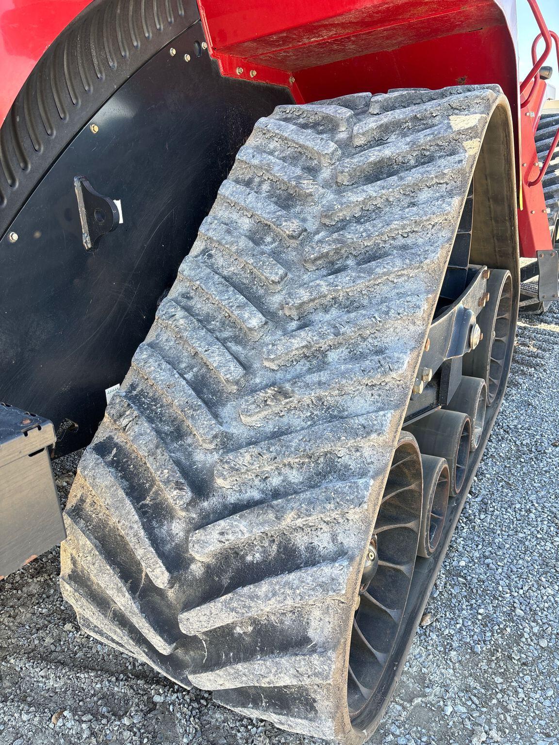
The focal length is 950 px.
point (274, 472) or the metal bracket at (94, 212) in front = Point (274, 472).
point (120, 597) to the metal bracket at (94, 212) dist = 1.0 metres.
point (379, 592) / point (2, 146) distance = 1.6 metres.
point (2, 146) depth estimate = 2.3 metres.
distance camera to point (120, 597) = 2.2 metres.
